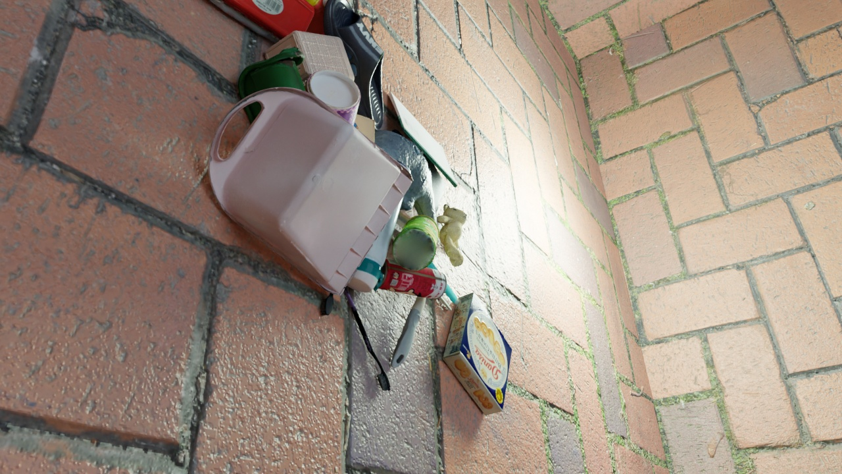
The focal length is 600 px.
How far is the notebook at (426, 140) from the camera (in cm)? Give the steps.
Edge pixels: (389, 92), (456, 186)
True size across the view ~ 25.4 cm
Size in pixels = sqrt((456 - 389)**2 + (186 - 92)**2) = 115 px
Distance = focal length * true size / size in pixels = 600 * 25.4 / 115 = 132.5 cm
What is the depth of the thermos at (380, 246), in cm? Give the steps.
Edge pixels: (406, 169), (358, 292)
True size across the view ~ 21.8 cm
Size in pixels = sqrt((406 - 358)**2 + (292 - 169)**2) = 132 px
Distance = focal length * true size / size in pixels = 600 * 21.8 / 132 = 99.1 cm
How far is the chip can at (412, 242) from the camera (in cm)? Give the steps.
Edge pixels: (415, 215), (415, 270)
True size across the view ~ 9.8 cm
Size in pixels = 270 - 215 = 55 px
Distance = focal length * true size / size in pixels = 600 * 9.8 / 55 = 106.9 cm
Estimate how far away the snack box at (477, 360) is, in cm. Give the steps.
Edge pixels: (470, 293), (490, 414)
True size across the view ~ 25.4 cm
Size in pixels = sqrt((490 - 470)**2 + (414 - 293)**2) = 123 px
Distance = focal length * true size / size in pixels = 600 * 25.4 / 123 = 123.9 cm
